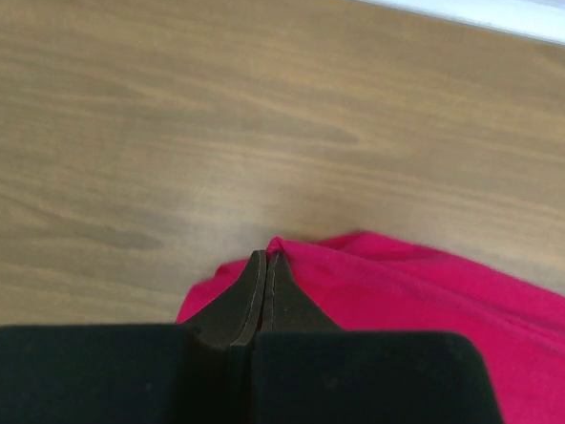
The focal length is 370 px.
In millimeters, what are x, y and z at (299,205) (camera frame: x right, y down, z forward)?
(9, -3, 194)

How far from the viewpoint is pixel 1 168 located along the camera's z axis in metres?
0.201

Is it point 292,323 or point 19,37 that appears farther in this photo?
point 19,37

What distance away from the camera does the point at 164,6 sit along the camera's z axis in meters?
0.200

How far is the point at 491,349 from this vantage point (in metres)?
0.187

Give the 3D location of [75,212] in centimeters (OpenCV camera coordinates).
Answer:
(-11.0, 0.0, 19.9)

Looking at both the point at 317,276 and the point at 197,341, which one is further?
the point at 317,276

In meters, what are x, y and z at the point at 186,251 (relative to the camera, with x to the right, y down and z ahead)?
(-0.050, 0.021, 0.195)

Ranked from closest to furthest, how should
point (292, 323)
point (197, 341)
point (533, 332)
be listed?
point (197, 341)
point (292, 323)
point (533, 332)

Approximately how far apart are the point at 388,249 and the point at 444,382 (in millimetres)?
164

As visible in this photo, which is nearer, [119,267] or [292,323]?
[292,323]

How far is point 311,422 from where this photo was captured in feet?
0.094

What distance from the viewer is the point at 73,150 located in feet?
0.656

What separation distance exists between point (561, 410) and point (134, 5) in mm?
306

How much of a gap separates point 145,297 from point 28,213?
0.078 metres

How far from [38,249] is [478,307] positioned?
9.12 inches

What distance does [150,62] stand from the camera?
7.86 inches

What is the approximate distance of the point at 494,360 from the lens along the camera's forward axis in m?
0.187

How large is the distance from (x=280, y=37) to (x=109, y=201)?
0.125 meters

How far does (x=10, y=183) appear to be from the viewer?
20.1cm

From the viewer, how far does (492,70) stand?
0.192m

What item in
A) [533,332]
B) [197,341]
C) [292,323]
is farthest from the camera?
[533,332]

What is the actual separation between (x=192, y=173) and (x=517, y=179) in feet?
0.553
